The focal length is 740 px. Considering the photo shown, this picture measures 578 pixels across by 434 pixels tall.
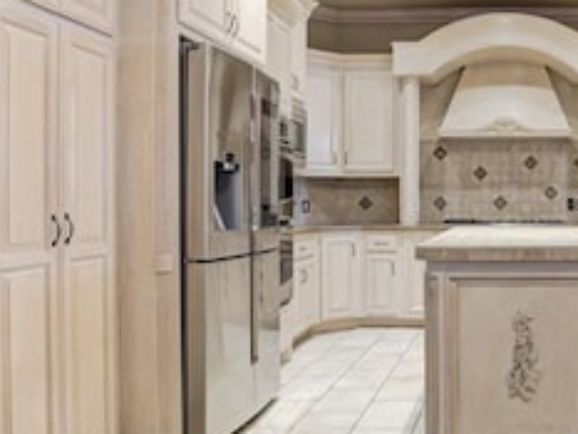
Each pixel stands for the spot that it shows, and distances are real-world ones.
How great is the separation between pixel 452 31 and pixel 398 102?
0.80 metres

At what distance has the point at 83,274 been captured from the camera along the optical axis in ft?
9.77

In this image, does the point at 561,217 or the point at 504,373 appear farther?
the point at 561,217

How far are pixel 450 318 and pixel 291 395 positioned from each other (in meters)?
1.77

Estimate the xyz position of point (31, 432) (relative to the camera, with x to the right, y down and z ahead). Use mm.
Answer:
(-781, 693, 2716)

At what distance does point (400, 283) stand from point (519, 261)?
3599 millimetres

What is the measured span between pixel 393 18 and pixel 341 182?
1.63m

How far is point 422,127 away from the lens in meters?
6.75

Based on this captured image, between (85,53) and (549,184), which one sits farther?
(549,184)

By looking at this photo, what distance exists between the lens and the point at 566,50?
5920 mm

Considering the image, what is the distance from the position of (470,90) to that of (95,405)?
14.4ft

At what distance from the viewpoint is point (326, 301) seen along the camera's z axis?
6142 millimetres

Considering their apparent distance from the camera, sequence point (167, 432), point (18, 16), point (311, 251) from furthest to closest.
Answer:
1. point (311, 251)
2. point (167, 432)
3. point (18, 16)

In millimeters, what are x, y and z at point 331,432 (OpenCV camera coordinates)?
(223, 1014, 3574)

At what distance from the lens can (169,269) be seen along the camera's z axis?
3204 mm

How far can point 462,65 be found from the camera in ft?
21.3

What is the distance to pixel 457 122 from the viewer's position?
6.30 meters

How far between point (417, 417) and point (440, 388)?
1014 millimetres

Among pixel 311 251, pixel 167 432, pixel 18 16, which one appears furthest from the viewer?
pixel 311 251

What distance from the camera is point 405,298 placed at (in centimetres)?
626

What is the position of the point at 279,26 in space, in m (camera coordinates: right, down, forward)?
(-0.03, -1.30, 5.17)

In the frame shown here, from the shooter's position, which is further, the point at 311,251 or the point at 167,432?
the point at 311,251

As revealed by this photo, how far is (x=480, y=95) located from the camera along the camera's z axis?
6297 millimetres
